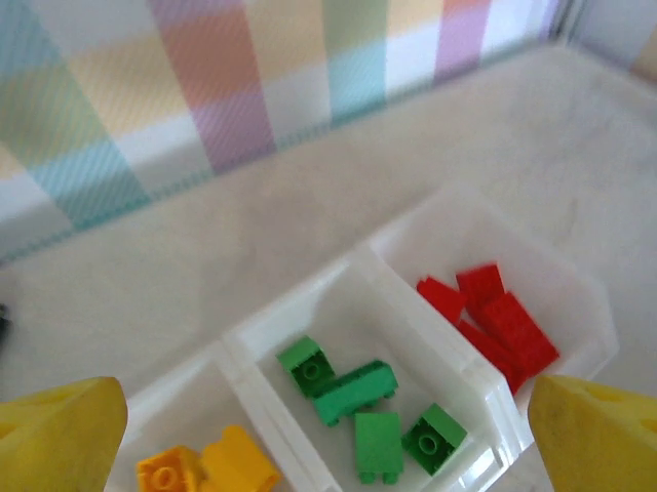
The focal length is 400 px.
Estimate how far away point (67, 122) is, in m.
0.391
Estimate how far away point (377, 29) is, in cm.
49.3
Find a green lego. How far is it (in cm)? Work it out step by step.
Location: (436, 435)
Edges: (415, 459), (451, 418)
Span in pixels = sqrt((451 - 415)**2 + (459 - 418)**2) = 55 px
Real span ~ 3.9 cm
Depth = focal length * real span / span in pixels = 400 * 3.9 / 55 = 28.4 cm
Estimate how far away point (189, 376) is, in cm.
27.4
